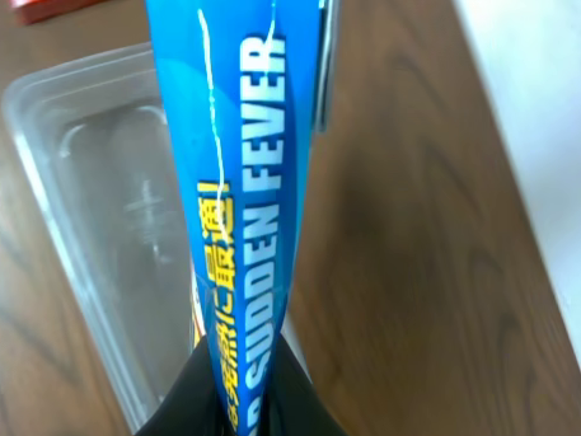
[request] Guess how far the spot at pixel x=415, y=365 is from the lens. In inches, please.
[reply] 18.8 in
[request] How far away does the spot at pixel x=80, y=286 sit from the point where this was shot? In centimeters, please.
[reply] 35.1 cm
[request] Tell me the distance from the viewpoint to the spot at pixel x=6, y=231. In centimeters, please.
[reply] 32.9 cm
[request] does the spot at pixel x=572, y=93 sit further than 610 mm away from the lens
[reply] no
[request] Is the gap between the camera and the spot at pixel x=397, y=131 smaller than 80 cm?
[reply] yes
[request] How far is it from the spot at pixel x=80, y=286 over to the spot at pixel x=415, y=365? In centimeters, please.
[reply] 36.3 cm
